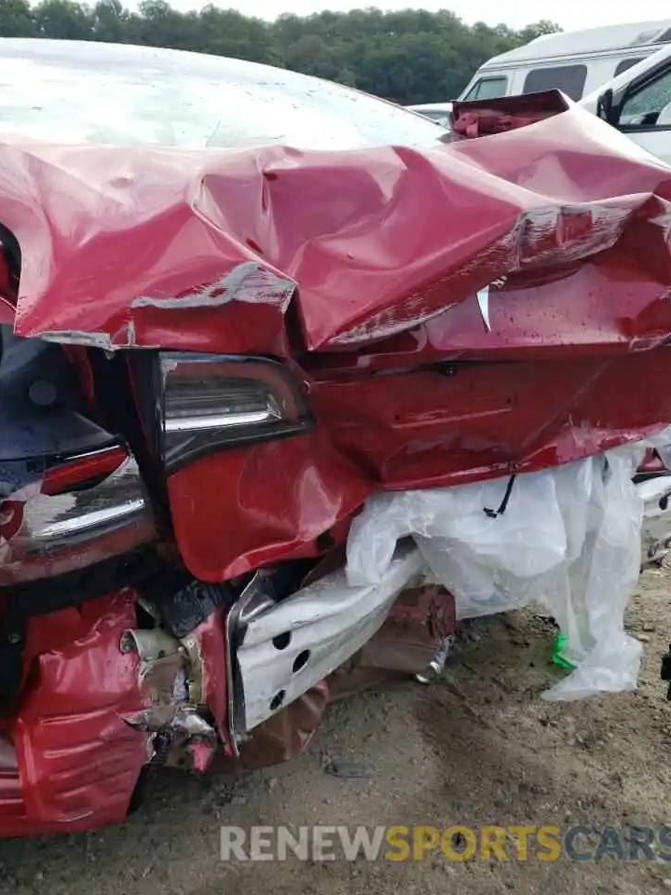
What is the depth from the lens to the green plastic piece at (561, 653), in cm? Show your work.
Edges: (555, 632), (569, 670)
Real span parallel to the image plane ≈ 11.1 cm
Apparent span = √((569 - 555)² + (670 - 632)²) = 40 px
Focal length ≈ 900 px
Distance from the camera = focal length × real span / apparent span = 900 × 11.1 / 40 = 249.8 cm
